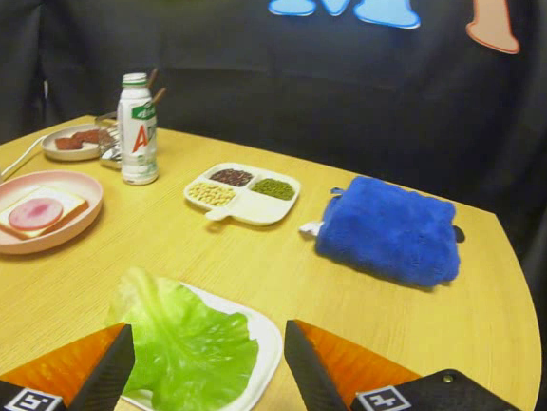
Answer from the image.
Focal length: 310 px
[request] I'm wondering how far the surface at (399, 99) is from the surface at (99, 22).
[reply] 80 cm
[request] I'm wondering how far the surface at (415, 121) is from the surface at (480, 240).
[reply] 29 cm
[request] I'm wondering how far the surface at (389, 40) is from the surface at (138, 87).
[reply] 47 cm
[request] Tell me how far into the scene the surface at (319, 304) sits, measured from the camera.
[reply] 28 cm
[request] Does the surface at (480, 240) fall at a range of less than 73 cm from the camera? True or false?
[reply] True
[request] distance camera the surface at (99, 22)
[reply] 62 cm
